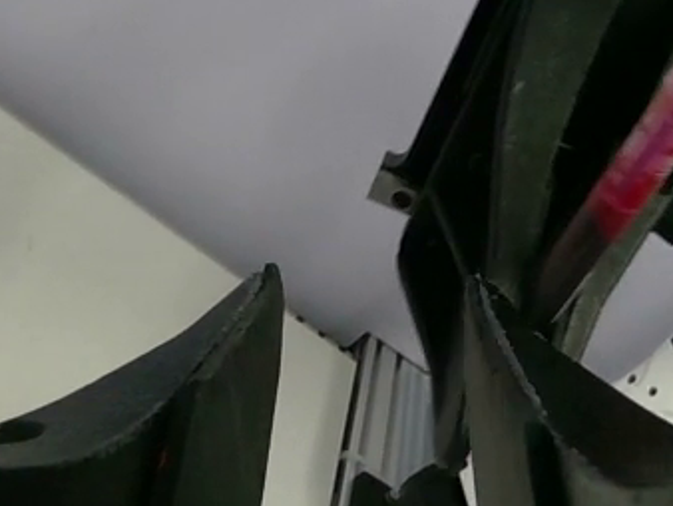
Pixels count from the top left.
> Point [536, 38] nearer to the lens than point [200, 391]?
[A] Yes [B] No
B
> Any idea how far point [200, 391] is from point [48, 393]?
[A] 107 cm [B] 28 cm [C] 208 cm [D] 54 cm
D
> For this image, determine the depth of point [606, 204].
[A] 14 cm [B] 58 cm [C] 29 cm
A
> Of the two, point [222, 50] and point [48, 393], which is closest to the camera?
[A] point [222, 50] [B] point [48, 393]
B
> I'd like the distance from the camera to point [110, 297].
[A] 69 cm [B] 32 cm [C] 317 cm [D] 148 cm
A
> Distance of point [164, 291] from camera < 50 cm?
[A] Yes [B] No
B
